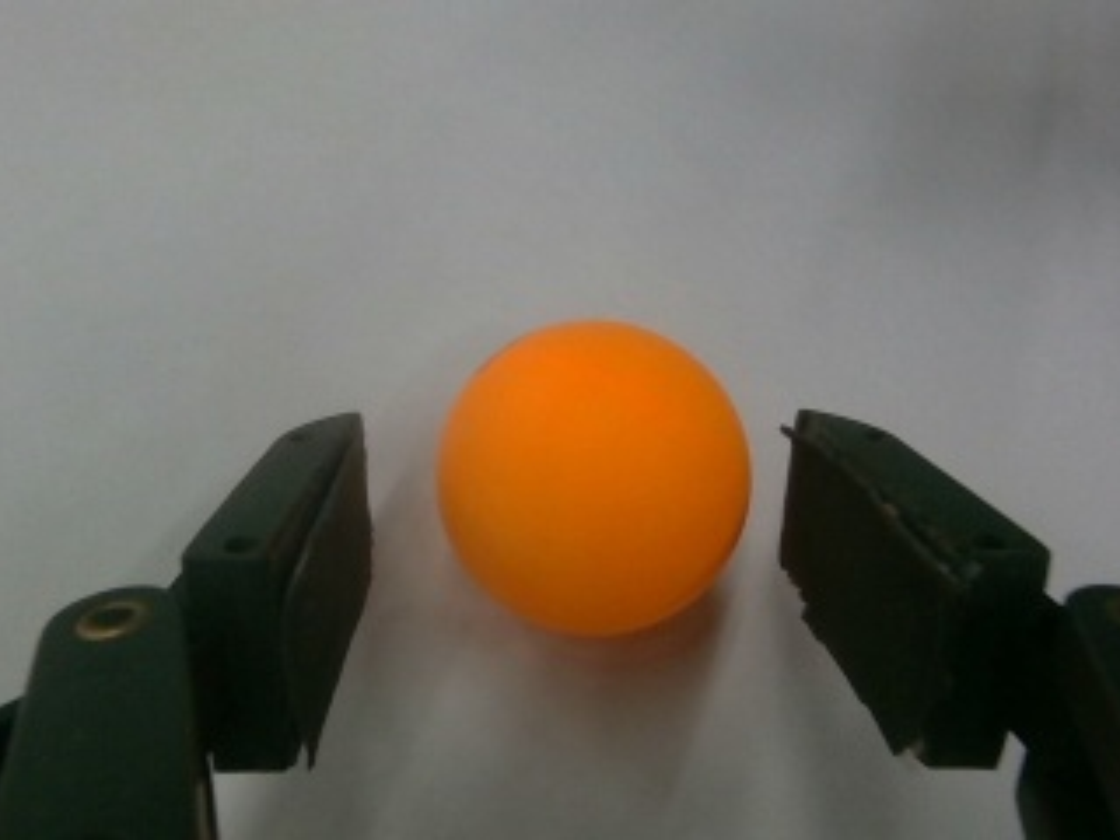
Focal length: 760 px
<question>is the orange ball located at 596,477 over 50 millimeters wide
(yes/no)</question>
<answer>No</answer>
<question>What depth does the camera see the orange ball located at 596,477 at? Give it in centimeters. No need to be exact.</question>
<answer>8 centimeters</answer>
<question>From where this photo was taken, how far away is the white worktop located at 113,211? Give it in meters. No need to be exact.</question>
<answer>0.15 meters</answer>
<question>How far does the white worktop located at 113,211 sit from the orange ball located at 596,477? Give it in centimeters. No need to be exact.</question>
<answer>12 centimeters</answer>
